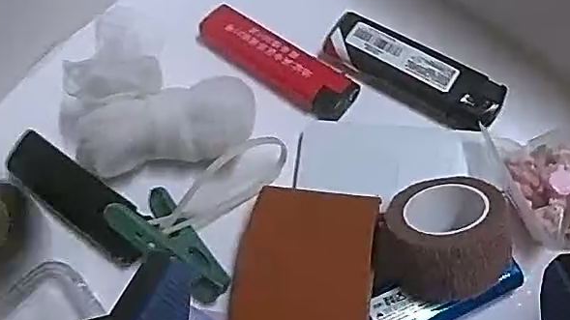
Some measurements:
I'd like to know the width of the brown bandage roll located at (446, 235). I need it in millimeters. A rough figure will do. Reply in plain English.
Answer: The estimated width of the brown bandage roll located at (446, 235) is 46 millimetres.
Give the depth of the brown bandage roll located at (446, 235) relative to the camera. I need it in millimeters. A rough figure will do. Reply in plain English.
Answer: The range from the camera to the brown bandage roll located at (446, 235) is 187 millimetres.
